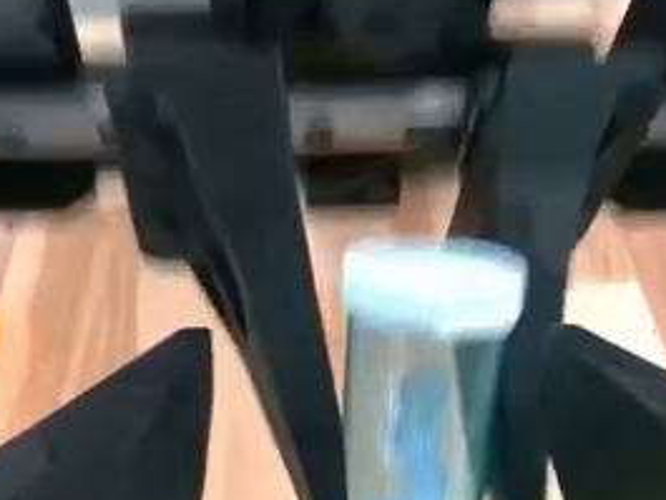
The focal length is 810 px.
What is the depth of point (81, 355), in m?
0.425
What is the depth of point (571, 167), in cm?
13.7
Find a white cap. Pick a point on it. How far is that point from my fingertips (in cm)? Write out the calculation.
Where the fingertips would meet: at (384, 360), depth ~ 10.9 cm
White cap: at (441, 290), depth ~ 10.8 cm
Ahead = object depth - fingertip depth = 10.8 - 10.9 = -0.1 cm
Right of the fingertips ~ 0.7 cm
Down from the fingertips ~ -0.9 cm
Distance = sqrt(ahead**2 + right**2 + down**2) = sqrt((-0.1)**2 + 0.7**2 + (-0.9)**2) = 1.1 cm
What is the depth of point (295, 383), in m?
0.122
